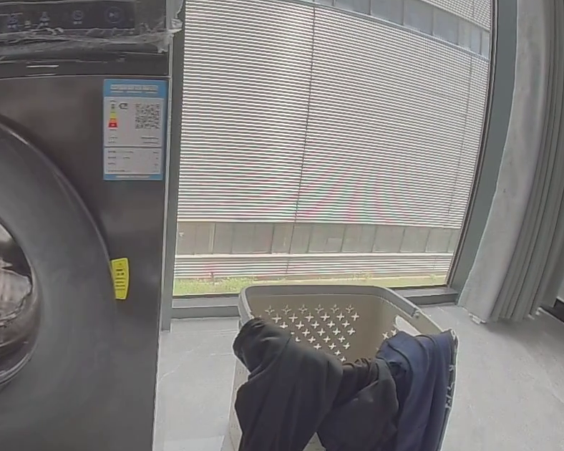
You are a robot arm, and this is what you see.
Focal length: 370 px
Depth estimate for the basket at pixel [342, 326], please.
89.5 cm
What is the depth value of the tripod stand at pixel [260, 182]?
tripod stand not found
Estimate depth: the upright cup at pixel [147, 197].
upright cup not visible
